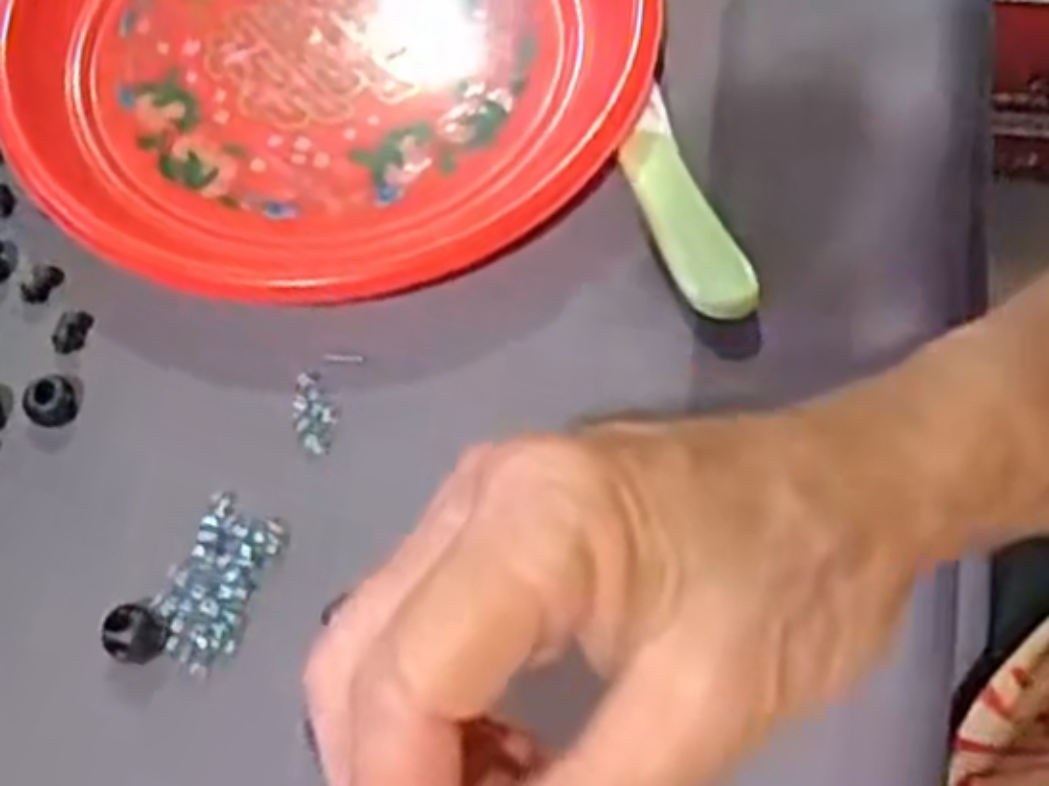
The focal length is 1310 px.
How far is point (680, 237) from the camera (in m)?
0.411
